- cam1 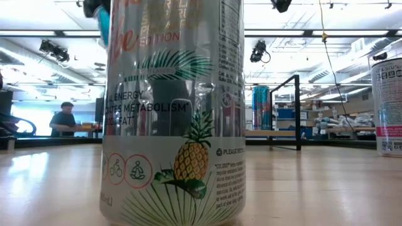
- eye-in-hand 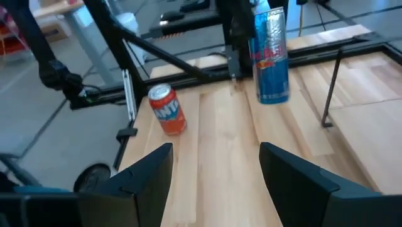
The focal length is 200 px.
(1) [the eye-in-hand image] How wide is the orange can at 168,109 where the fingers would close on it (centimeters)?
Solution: 6.1 centimeters
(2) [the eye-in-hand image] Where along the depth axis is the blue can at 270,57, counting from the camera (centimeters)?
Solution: 29.3 centimeters
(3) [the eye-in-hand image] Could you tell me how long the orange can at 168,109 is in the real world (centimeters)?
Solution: 13.2 centimeters
